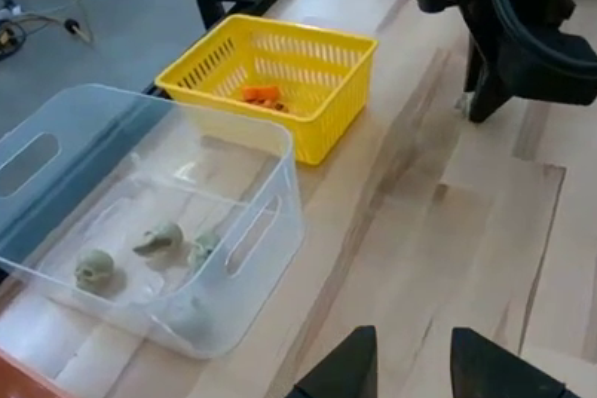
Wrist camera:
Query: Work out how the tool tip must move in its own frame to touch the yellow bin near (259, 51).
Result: It's 117 millimetres left, 90 millimetres up and 394 millimetres forward in the gripper's frame.
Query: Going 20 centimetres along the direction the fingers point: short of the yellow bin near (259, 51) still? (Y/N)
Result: Y
